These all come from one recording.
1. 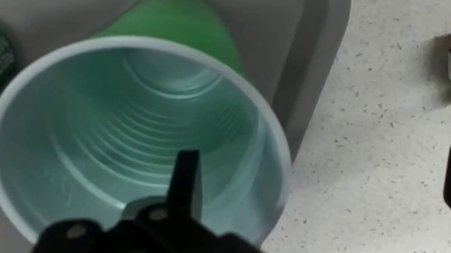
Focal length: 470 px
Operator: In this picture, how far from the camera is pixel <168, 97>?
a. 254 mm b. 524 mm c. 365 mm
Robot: a
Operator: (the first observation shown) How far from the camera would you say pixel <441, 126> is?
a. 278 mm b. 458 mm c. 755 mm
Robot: a
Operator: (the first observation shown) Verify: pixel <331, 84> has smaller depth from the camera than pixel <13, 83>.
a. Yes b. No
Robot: b
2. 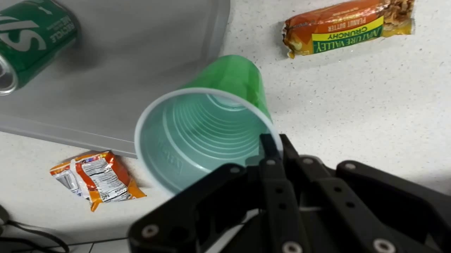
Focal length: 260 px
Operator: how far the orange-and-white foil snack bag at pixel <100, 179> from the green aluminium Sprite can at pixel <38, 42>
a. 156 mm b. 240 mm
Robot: b
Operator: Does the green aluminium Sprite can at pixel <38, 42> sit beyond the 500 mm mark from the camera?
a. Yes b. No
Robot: b
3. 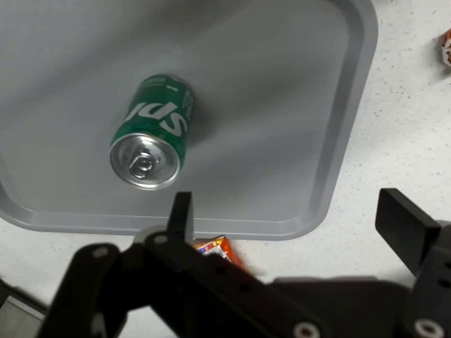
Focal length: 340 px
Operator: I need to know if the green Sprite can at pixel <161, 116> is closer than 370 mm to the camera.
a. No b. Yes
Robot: b
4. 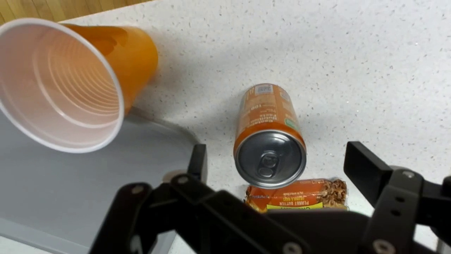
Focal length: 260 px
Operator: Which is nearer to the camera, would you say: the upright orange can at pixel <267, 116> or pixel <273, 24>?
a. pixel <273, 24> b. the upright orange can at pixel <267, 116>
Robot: b
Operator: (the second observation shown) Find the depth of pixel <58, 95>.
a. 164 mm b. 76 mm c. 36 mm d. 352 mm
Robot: d
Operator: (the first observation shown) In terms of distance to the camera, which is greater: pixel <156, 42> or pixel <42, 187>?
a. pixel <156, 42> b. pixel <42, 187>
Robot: b
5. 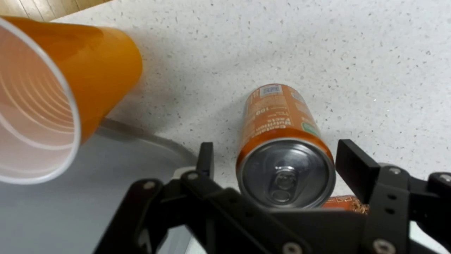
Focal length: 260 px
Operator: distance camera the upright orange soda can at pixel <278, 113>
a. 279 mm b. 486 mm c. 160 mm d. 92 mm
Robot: c
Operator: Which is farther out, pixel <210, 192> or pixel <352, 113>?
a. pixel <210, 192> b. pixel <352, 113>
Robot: b
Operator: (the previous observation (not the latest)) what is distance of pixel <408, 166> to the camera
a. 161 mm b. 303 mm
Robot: b
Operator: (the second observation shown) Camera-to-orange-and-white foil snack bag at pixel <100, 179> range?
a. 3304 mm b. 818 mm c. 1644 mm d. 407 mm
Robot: d
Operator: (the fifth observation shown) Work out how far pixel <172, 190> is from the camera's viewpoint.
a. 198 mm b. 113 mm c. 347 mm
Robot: b
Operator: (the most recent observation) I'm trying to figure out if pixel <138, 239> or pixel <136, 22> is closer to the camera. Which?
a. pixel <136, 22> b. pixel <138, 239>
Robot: b
